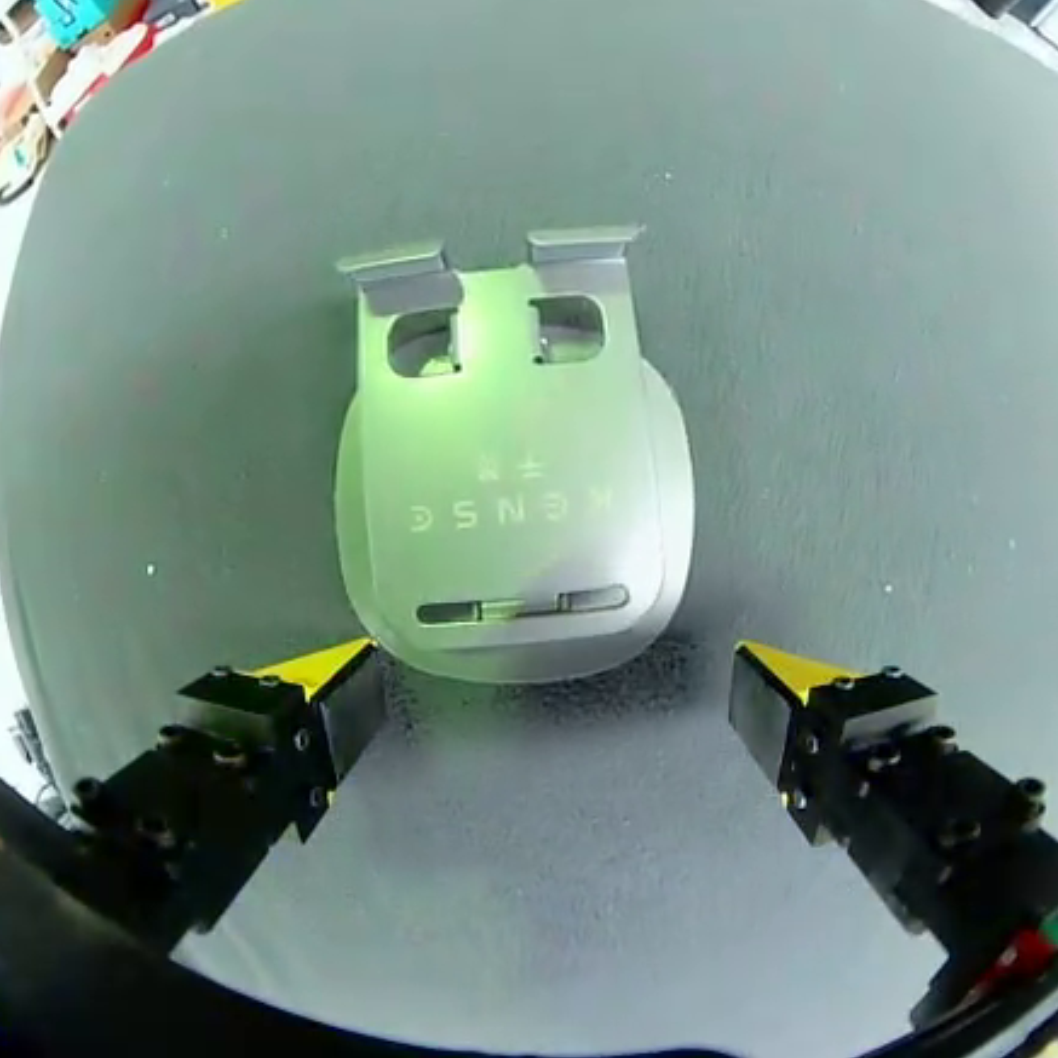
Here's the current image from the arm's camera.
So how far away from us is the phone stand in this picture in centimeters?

9.7

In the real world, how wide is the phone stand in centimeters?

8.4

